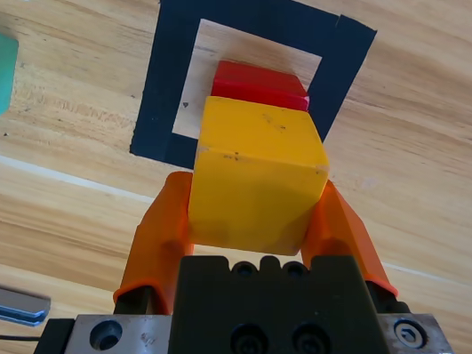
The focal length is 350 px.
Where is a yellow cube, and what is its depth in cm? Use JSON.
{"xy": [257, 173], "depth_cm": 10.7}
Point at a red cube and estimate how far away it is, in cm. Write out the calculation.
Location: (259, 84)
Edges: (214, 77), (307, 92)
Apparent size = √((307 - 214)² + (92 - 77)²) = 94 px
Actual size ≈ 4.1 cm
Depth = focal length × actual size / apparent size = 350 × 4.1 / 94 = 15.3 cm
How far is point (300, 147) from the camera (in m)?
0.113
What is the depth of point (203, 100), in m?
0.185
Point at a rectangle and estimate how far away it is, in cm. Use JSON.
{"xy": [180, 46], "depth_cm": 17.3}
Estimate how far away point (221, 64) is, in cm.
16.7
